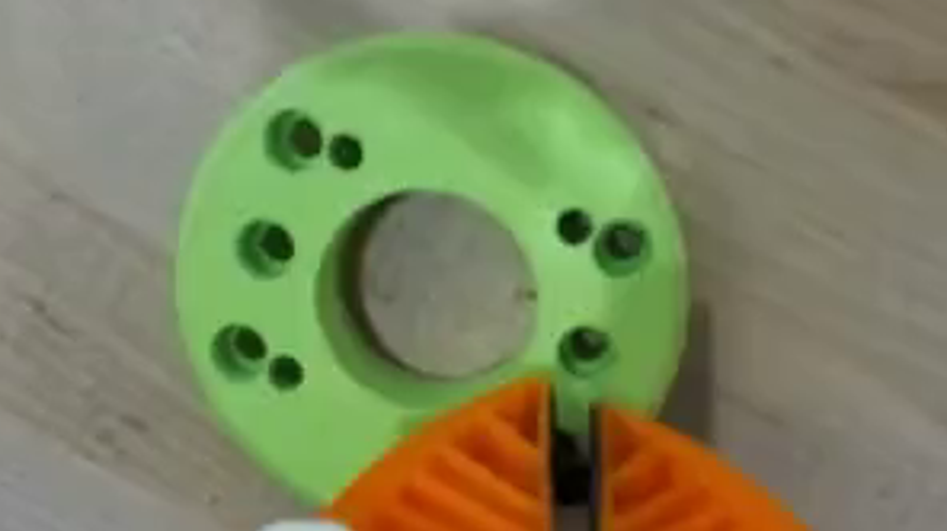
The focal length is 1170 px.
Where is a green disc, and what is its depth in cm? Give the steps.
Location: (414, 110)
Edge pixels: (181, 317), (661, 183)
Size in the image = sqrt((661 - 181)^2 + (317 - 183)^2) = 498 px
Actual size ≈ 8.9 cm
Distance from the camera = focal length * actual size / size in the image = 1170 * 8.9 / 498 = 20.9 cm
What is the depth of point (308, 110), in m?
0.202
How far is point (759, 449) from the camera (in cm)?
22.7
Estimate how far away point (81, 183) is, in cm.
22.7
